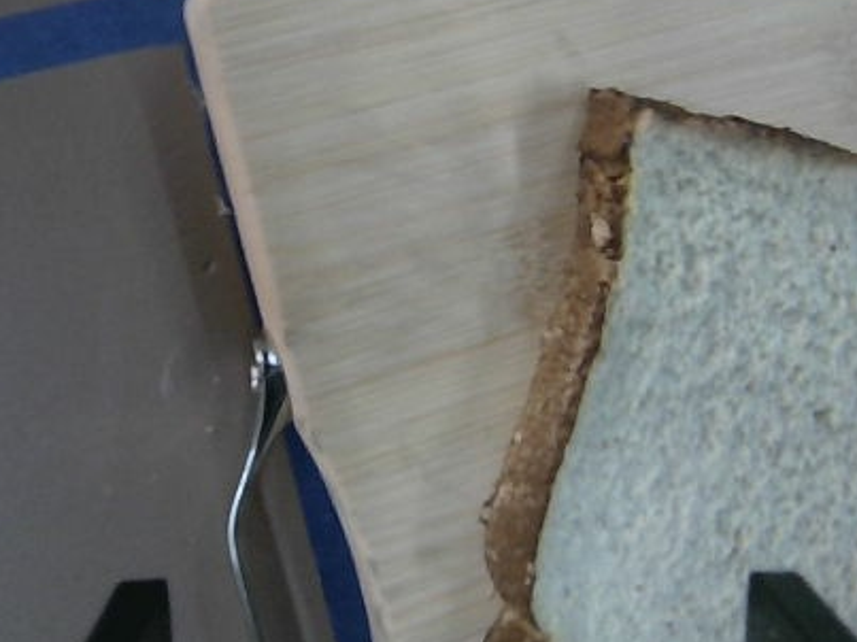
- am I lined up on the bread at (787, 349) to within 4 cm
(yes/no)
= No.
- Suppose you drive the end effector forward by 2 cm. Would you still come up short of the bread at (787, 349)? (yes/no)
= Yes.
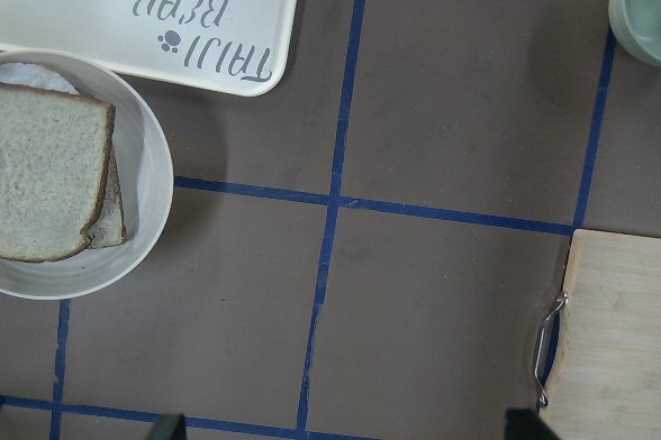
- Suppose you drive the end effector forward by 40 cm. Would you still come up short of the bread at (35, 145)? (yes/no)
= No.
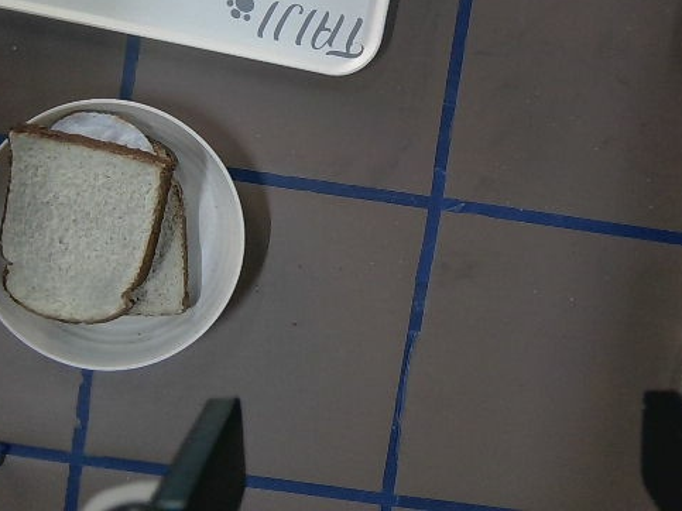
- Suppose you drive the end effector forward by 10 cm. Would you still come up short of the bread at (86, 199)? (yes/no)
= Yes.
